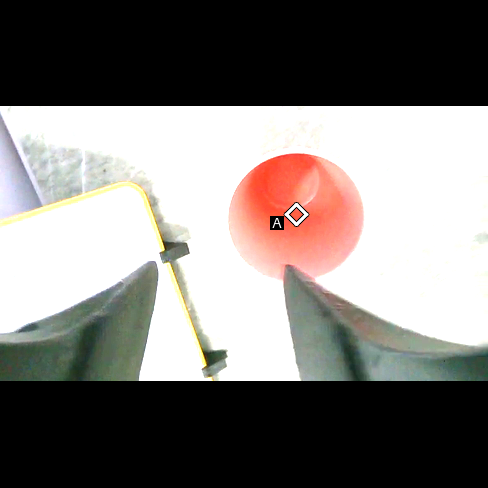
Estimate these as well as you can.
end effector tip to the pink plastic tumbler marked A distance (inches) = 7.3
